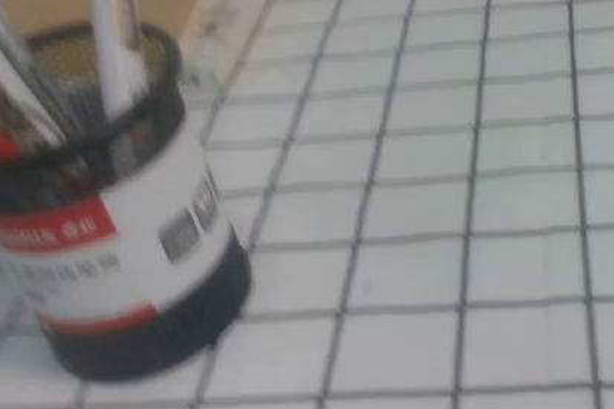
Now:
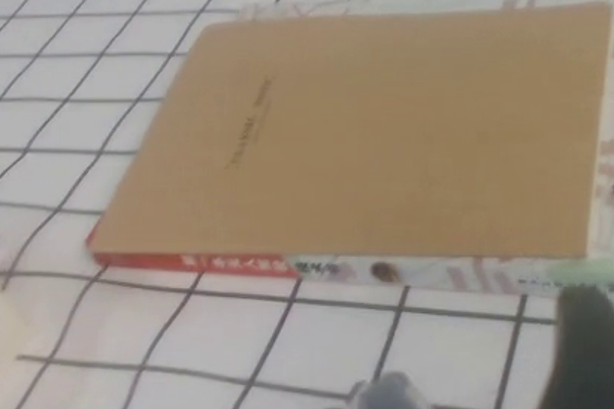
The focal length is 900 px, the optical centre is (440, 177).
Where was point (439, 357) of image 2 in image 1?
hidden
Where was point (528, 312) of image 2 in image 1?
hidden
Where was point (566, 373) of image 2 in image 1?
on the gripper
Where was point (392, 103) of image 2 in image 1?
[58, 1]
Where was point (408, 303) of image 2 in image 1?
hidden
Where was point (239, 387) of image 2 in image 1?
out of view
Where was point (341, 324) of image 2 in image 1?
hidden
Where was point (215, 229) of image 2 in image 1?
out of view
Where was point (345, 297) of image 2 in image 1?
hidden
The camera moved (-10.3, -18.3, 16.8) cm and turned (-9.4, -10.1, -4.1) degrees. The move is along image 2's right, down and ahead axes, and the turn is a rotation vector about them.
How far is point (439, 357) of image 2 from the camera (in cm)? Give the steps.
Match in image 1: hidden, so can't triangulate
Depth: about 33.4 cm
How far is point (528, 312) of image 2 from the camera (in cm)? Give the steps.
Match in image 1: hidden, so can't triangulate
Depth: about 34.0 cm
